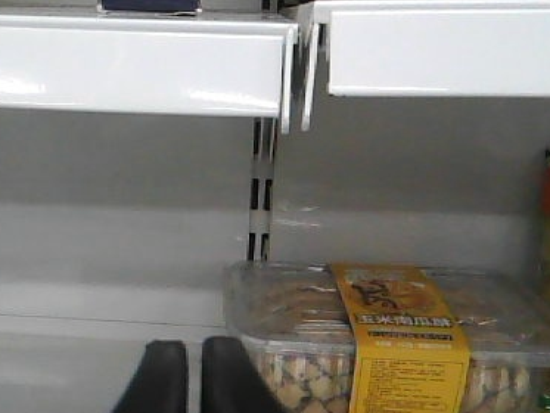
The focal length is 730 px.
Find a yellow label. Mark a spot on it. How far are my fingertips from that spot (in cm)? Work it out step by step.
Where the fingertips would meet: pixel (189, 390), depth ≈ 12.0 cm
Yellow label: pixel (412, 366), depth ≈ 47.7 cm
Forward = object depth − fingertip depth = 47.7 − 12.0 = 35.7 cm
Right of the fingertips ≈ 14.5 cm
Down from the fingertips ≈ 7.3 cm
Straight-line distance = √(forward² + right² + down²) = √(35.7² + 14.5² + 7.3²) = 39.2 cm
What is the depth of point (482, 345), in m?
0.479
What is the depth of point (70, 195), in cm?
63.8
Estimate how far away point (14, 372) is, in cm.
61.2
